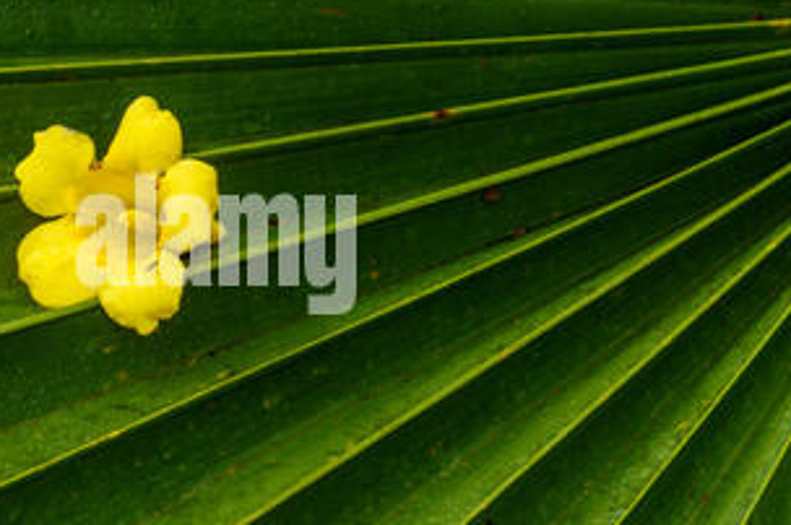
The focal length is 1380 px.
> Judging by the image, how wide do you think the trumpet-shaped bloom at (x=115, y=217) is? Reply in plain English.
Close to 4.3 cm.
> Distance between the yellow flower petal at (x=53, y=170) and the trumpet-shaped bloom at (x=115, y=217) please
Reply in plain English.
Close to 1.9 cm.
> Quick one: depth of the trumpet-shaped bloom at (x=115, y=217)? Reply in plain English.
The trumpet-shaped bloom at (x=115, y=217) sits about 29.3 cm away.
